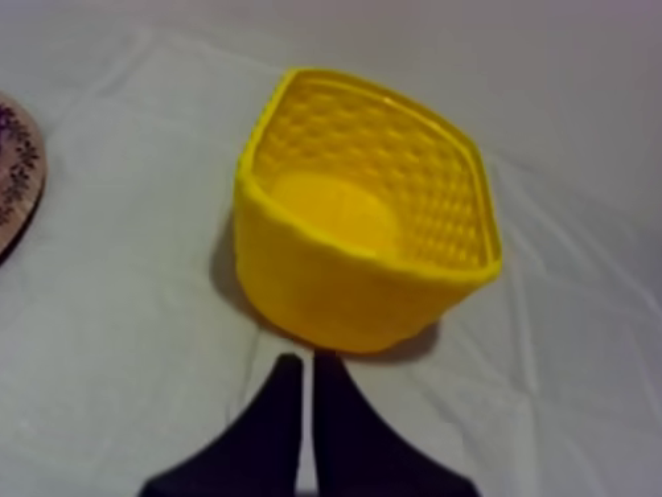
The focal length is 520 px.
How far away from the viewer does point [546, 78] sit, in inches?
23.8
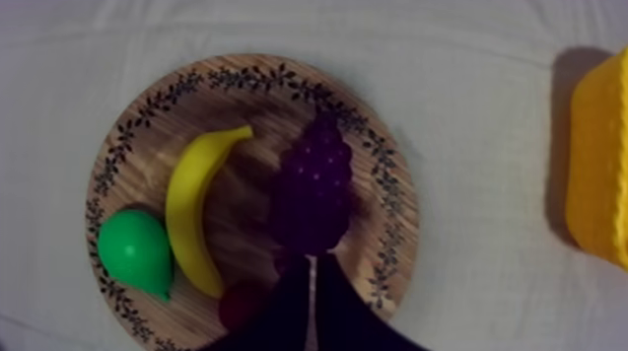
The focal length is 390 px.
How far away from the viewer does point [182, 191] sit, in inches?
11.4
